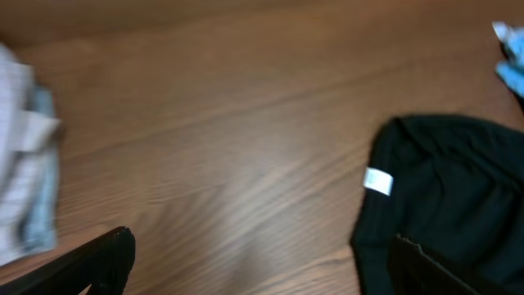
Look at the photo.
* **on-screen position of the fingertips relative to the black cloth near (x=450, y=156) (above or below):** Below.
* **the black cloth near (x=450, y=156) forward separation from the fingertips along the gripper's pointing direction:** 263 mm.
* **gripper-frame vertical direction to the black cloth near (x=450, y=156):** Down.
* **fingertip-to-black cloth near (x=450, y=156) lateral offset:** Right by 269 mm.
